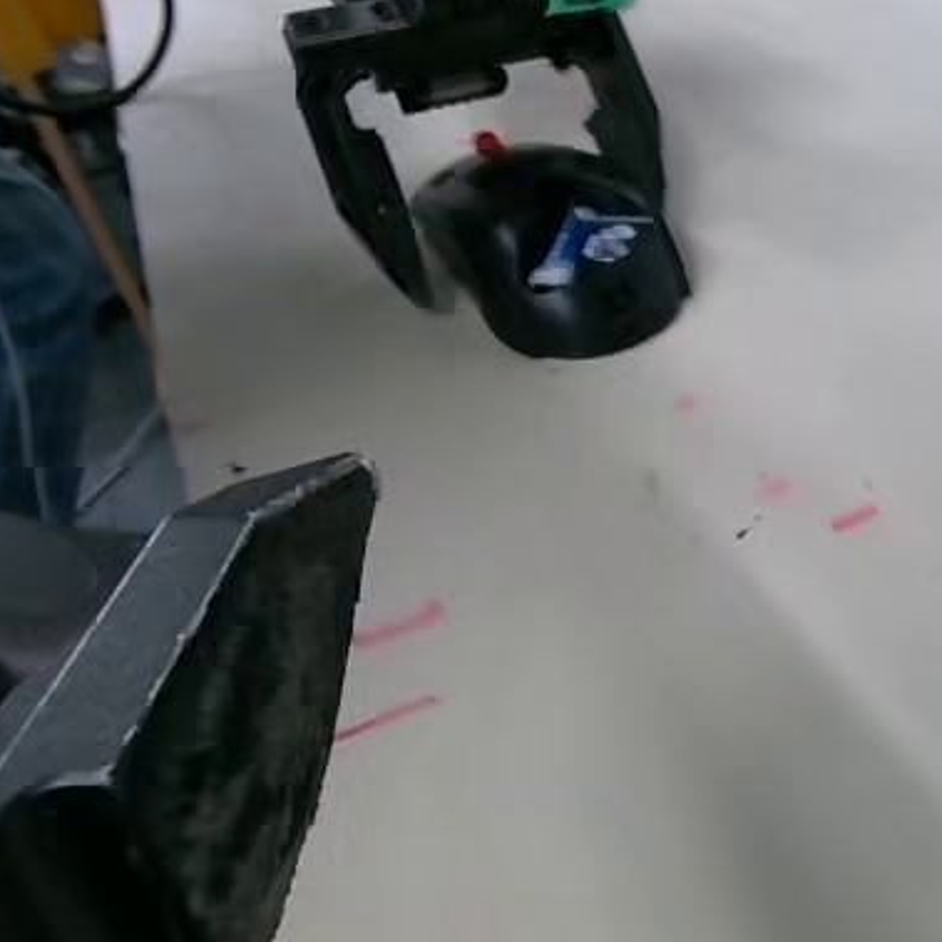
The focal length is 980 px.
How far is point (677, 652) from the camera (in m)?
0.19
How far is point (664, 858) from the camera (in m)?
0.16
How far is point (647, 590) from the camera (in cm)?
20.2
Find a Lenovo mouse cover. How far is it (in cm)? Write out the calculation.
Position in the image: (567, 259)
Opposite edges: (478, 304), (637, 188)
Span in the image = √((637 − 478)² + (304 − 188)²) = 197 px
True span ≈ 5.5 cm
Depth = focal length × true span ÷ span in the image = 980 × 5.5 ÷ 197 = 27.4 cm
